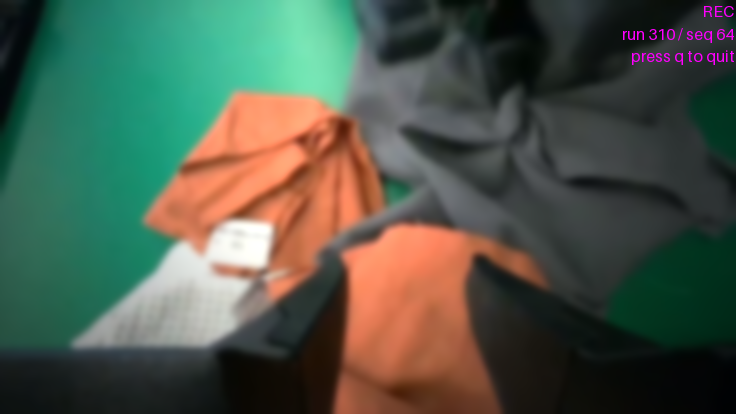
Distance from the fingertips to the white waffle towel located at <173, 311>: 221 mm.
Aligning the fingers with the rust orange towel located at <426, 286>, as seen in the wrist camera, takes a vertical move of 45 mm down.
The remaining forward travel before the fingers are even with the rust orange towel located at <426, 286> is 67 mm.
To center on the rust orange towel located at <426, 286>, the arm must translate right.
